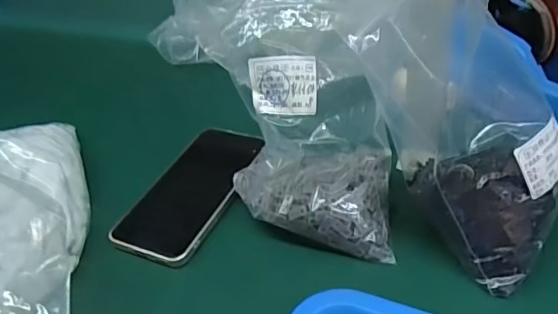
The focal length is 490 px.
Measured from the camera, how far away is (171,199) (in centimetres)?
42.5

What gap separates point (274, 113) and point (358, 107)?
2.47 inches

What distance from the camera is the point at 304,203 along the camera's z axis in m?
0.36

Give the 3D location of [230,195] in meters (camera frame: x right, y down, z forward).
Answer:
(-0.041, 0.033, 0.421)

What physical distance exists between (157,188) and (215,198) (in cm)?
5.6

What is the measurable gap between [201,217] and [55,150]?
0.14 metres

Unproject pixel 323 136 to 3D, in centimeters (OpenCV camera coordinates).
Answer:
(3.1, -1.4, 34.4)

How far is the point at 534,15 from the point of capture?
0.44 metres

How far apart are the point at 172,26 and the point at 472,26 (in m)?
0.39

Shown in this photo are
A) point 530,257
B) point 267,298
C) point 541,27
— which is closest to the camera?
point 530,257

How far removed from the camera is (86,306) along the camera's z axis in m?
0.35

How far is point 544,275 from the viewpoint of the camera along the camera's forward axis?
0.34m

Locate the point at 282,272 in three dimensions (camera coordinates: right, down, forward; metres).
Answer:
(0.003, 0.089, 0.381)

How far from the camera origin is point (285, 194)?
1.230 ft

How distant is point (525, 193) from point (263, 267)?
0.637 ft

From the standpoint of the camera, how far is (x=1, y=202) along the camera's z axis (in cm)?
43.0

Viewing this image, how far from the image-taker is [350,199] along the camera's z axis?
1.195ft

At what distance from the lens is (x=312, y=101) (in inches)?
13.04

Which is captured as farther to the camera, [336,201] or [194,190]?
[194,190]

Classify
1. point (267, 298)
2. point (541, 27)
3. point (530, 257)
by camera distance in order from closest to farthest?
point (530, 257) < point (267, 298) < point (541, 27)

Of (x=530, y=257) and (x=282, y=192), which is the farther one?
(x=282, y=192)

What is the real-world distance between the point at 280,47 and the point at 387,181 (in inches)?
5.41
